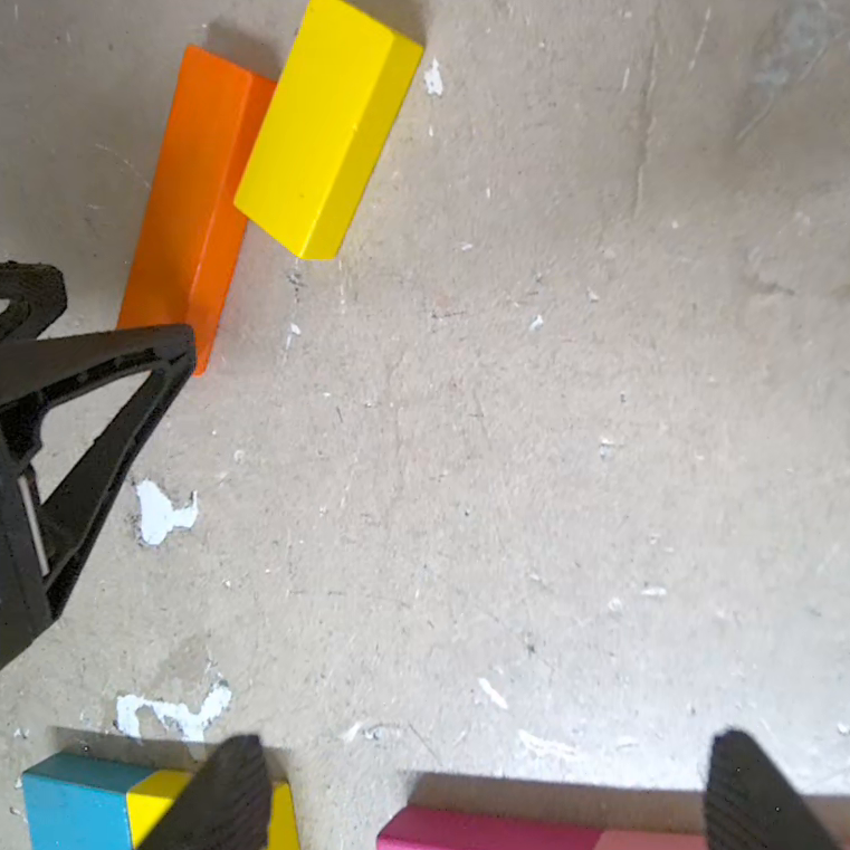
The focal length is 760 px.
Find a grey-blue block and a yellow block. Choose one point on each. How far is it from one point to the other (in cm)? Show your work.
Grey-blue block: at (77, 790), depth: about 26.2 cm
Yellow block: at (353, 64), depth: about 19.3 cm
Difference across the image: about 23.7 cm
Depth difference = 26.2 - 19.3 = 6.9 cm
Straight-line distance = sqrt(difference across the image^2 + depth difference^2) = sqrt(23.7^2 + 6.9^2) = 24.7 cm
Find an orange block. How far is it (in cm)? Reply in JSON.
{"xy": [219, 106], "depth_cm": 21.7}
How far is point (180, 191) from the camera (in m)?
0.226
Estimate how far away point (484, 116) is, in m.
0.193
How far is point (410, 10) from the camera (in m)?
0.202
